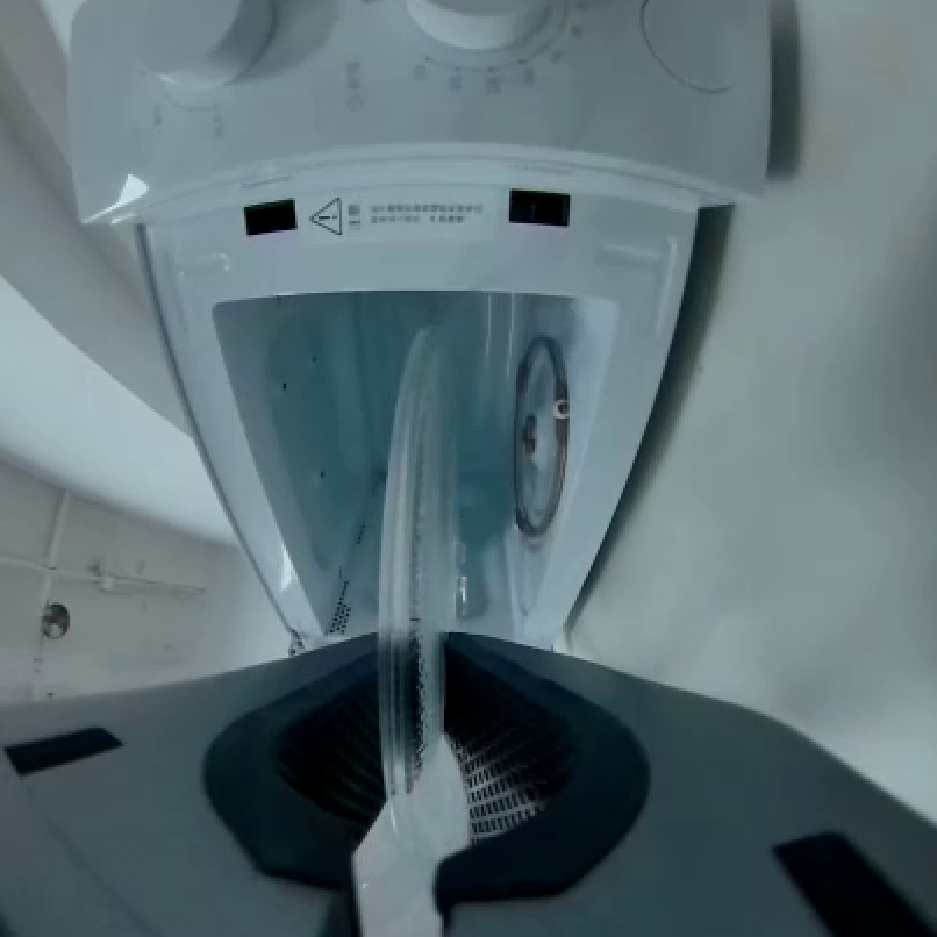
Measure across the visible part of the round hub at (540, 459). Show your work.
Physical size: about 16.0 cm
Opposite edges: (538, 536), (545, 338)
Apparent size = sqrt((545 - 538)^2 + (536 - 338)^2) = 198 px
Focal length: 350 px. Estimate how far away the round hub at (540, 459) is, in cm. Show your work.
Depth = focal length * physical size / apparent size = 350 * 16.0 / 198 = 28.3 cm
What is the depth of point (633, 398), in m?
0.152
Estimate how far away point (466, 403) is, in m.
0.451
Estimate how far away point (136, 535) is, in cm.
200.8
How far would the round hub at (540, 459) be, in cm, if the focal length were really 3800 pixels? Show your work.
Depth = focal length * physical size / apparent size = 3800 * 16.0 / 198 = 307.1 cm
